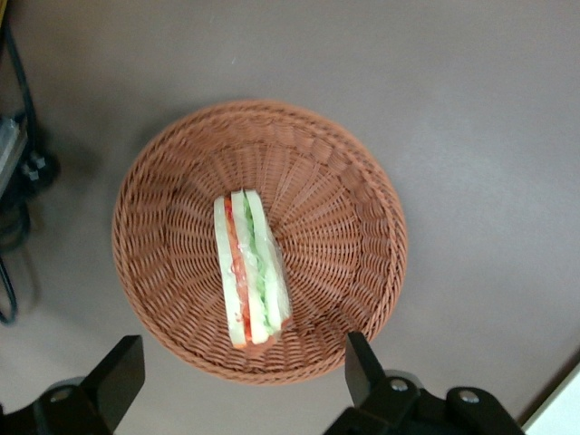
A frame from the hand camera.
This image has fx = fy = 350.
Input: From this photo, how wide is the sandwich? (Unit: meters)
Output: 0.055 m.
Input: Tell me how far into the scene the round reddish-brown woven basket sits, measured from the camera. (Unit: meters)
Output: 0.371 m.
